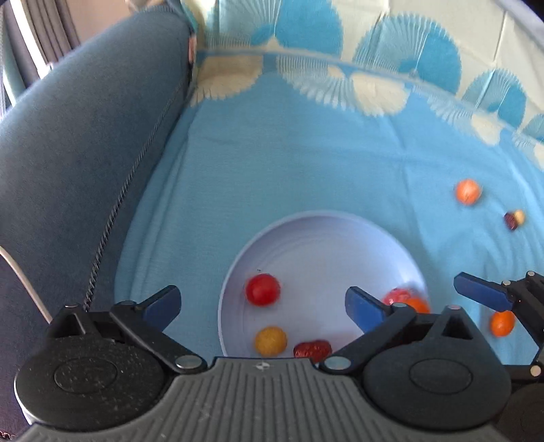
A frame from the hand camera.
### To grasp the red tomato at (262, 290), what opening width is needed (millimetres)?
Approximately 30 mm

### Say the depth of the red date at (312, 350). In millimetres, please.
Approximately 183 mm

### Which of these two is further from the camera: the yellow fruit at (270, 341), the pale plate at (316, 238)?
The pale plate

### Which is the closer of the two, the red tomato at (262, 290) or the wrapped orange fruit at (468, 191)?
The red tomato

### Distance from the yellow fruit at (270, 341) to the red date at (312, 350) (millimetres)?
Approximately 35 mm

